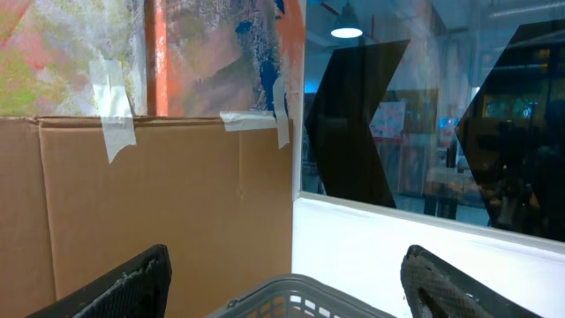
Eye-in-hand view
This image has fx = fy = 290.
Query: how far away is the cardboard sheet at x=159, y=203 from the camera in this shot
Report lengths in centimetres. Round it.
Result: about 54 cm
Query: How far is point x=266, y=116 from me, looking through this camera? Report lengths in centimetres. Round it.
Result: about 76 cm
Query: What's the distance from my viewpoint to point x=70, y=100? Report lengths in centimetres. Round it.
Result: about 42 cm
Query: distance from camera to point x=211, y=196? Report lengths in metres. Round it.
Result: about 0.64 m
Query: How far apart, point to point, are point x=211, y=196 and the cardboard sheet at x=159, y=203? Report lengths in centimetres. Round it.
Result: about 12 cm
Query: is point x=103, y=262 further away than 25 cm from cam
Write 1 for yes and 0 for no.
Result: 1
